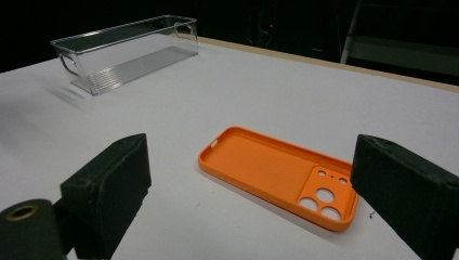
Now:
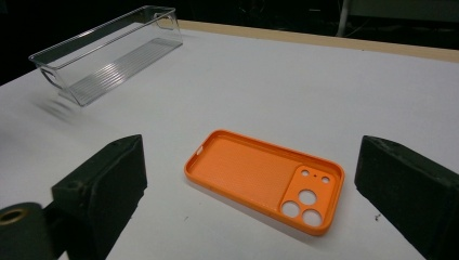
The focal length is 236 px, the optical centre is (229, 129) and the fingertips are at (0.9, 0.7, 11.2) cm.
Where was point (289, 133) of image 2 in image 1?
[304, 137]
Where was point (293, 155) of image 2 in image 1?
[310, 155]
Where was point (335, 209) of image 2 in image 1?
[355, 209]
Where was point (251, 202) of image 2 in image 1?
[267, 194]
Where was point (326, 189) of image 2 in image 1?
[343, 189]
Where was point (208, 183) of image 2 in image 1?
[222, 174]
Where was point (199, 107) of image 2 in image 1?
[214, 107]
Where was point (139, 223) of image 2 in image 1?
[147, 206]
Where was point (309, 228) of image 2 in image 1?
[329, 223]
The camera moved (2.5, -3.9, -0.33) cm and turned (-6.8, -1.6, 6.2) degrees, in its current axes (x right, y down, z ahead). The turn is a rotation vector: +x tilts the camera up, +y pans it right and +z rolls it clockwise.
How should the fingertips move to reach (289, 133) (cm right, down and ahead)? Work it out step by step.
Same point in image 1: (304, 137)
Lens distortion: small
Corrected for the turn = (304, 137) rotated by (6.8, 1.6, -6.2) degrees = (311, 100)
Disparity in y = 100 - 133 = -33 px
Pixels from centre = 100 - 129 = -29 px
Depth = (focal length * move down - pixels from centre * move ahead) / disparity = (236 * (-3.9) - (-29) * (-0.33)) / (-33) = (-920.4 - 9.57) / (-33) = -929.97 / (-33) = 28.2 cm
Right of the camera = (x - centre x) * depth / focal length = (289 - 229) * 28.2 / 236 = 7.2 cm
Down from the camera = (y - centre y) * depth / focal length = (133 - 129) * 28.2 / 236 = 0.5 cm
Offset = (right, down, depth) - fingertips = (7.2, 0.5, 28.2) - (0.9, 0.7, 11.2) = (6.3, -0.2, 17.0) cm
Between the fingers? no
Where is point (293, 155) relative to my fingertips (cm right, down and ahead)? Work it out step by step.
Same point in image 1: (310, 155)
Lens distortion: small
Corrected for the turn = (310, 155) rotated by (6.8, 1.6, -6.2) degrees = (318, 118)
Disparity in y = 118 - 155 = -37 px
Pixels from centre = 118 - 129 = -11 px
Depth = (focal length * move down - pixels from centre * move ahead) / disparity = (236 * (-3.9) - (-11) * (-0.33)) / (-37) = (-920.4 - 3.63) / (-37) = -924.03 / (-37) = 25.0 cm
Right of the camera = (x - centre x) * depth / focal length = (293 - 229) * 25.0 / 236 = 6.8 cm
Down from the camera = (y - centre y) * depth / focal length = (155 - 129) * 25.0 / 236 = 2.8 cm
Offset = (right, down, depth) - fingertips = (6.8, 2.8, 25.0) - (0.9, 0.7, 11.2) = (5.9, 2.1, 13.8) cm
Between the fingers? no
